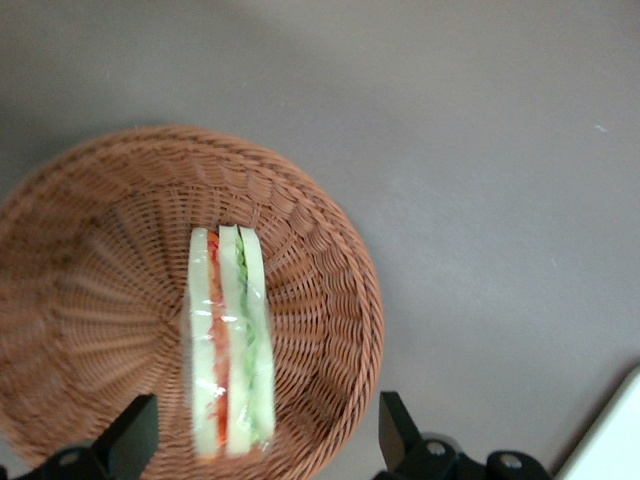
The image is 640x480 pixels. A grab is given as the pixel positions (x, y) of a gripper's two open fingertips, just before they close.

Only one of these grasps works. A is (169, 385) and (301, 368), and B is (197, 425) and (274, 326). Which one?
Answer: A

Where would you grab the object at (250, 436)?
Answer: [[183, 378], [289, 371]]

